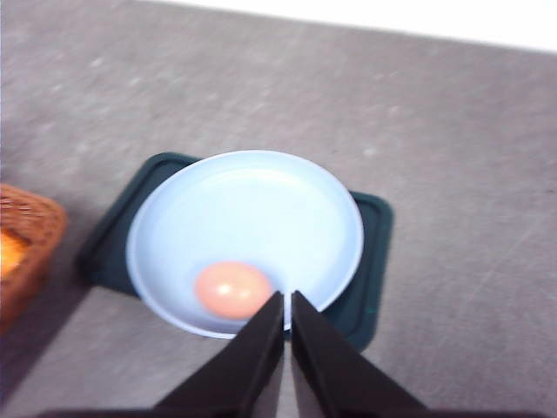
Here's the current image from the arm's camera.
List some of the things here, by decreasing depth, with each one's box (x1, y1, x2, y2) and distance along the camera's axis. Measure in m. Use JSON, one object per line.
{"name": "light blue plate", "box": [126, 151, 364, 338], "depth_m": 0.382}
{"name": "dark green tray", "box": [77, 152, 393, 350], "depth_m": 0.358}
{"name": "brown wicker basket", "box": [0, 184, 66, 334], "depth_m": 0.322}
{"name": "orange object", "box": [0, 228, 29, 280], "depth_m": 0.320}
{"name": "orange object", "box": [195, 261, 272, 320], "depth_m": 0.293}

